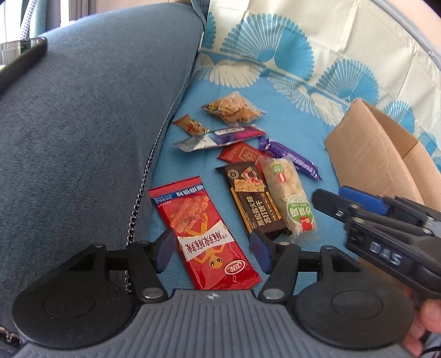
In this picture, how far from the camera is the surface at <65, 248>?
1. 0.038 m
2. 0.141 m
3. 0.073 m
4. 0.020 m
3
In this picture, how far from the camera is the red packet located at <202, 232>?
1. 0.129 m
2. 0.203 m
2
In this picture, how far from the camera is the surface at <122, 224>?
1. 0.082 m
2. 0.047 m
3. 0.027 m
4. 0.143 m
4
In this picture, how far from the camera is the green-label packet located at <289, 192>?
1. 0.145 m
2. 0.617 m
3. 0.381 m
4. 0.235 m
4
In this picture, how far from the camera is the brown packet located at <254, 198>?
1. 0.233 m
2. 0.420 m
1
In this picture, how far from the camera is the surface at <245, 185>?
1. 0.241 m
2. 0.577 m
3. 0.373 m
1
